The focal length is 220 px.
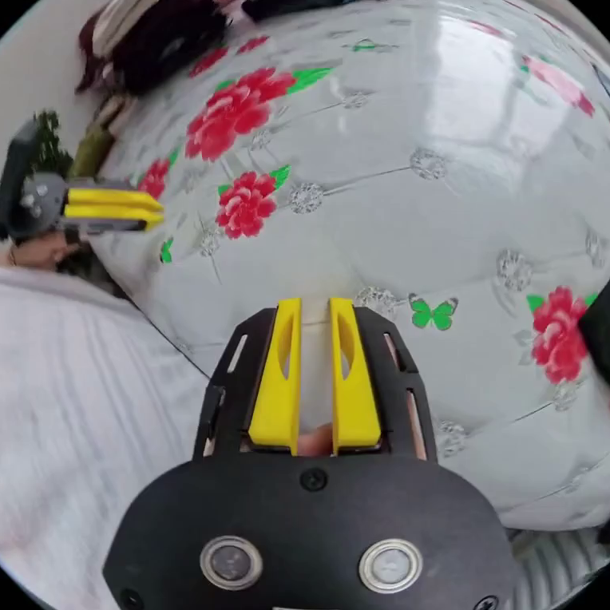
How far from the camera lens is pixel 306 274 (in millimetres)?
218

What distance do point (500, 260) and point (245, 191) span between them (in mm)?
291

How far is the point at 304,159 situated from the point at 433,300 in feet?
0.676

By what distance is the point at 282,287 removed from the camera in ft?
0.740

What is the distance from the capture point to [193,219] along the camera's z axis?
0.953 feet

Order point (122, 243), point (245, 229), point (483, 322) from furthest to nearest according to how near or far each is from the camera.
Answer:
point (122, 243) → point (245, 229) → point (483, 322)

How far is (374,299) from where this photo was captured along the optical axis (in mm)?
193

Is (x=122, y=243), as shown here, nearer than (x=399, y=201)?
No

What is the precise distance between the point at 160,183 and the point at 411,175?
0.441 meters

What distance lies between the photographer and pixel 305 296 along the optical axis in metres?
0.216

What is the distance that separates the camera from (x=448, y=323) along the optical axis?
169 mm

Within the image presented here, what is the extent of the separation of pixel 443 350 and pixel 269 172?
10.62 inches

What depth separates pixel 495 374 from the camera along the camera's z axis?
14.9 cm

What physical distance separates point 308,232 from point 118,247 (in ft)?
1.508

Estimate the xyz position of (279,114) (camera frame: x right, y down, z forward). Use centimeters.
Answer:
(-3.7, -27.0, 24.9)

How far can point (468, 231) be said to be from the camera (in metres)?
0.165

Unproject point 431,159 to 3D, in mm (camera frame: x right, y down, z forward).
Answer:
(128, -147, 177)

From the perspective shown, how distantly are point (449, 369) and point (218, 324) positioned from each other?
24.6cm

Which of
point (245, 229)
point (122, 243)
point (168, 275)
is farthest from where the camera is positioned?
point (122, 243)

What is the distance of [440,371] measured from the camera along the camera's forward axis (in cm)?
16.8

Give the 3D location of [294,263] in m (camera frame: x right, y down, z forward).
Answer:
(-0.011, -0.042, 0.224)
